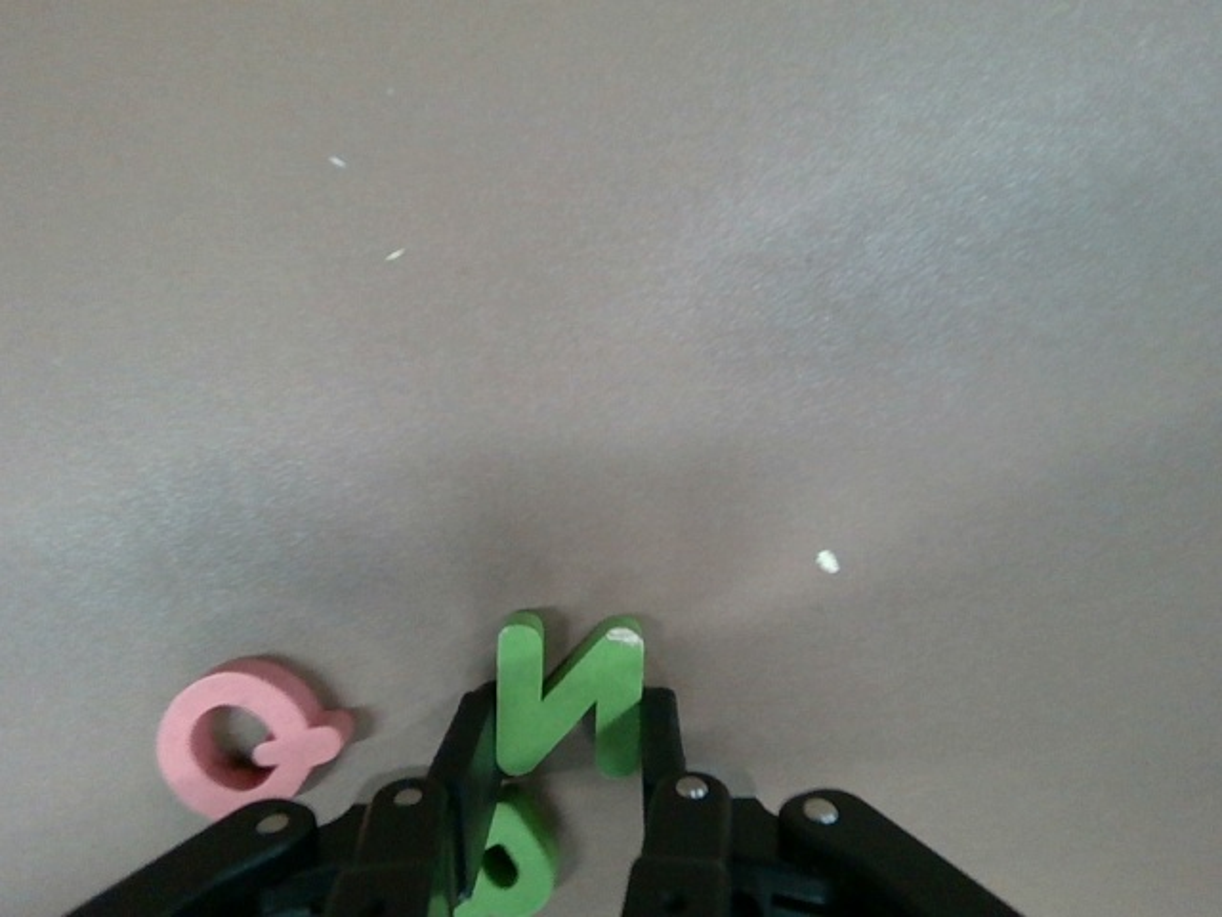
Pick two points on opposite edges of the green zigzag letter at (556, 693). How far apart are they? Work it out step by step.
True size ≈ 2.8 cm
Opposite edges: (498, 693), (639, 695)
Apparent size = √((639 - 498)² + (695 - 693)²) = 141 px
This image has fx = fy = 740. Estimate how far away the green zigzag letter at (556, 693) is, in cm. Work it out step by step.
Depth = focal length × true size / apparent size = 740 × 2.8 / 141 = 14.7 cm
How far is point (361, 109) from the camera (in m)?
0.148
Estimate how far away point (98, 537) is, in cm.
15.7
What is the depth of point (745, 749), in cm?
15.6
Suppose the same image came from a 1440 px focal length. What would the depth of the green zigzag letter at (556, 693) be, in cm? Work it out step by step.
Depth = focal length × true size / apparent size = 1440 × 2.8 / 141 = 28.6 cm
